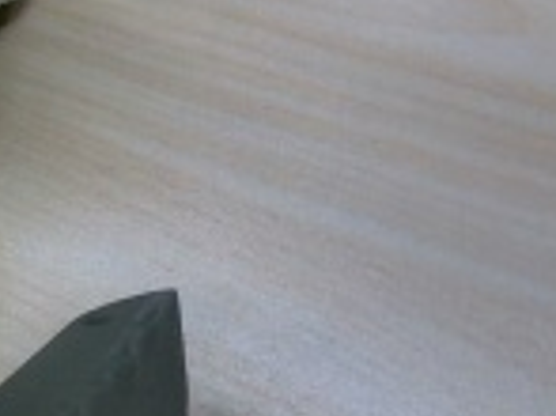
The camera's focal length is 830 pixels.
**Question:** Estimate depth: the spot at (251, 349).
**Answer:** Looks like 0.146 metres.

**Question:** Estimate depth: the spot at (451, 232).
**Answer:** Looks like 0.151 metres.

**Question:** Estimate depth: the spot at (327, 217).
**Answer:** Looks like 0.158 metres.

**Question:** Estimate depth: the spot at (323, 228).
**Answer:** Looks like 0.157 metres.

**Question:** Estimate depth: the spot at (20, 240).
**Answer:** Looks like 0.170 metres.

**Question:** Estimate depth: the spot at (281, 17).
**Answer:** Looks like 0.191 metres.

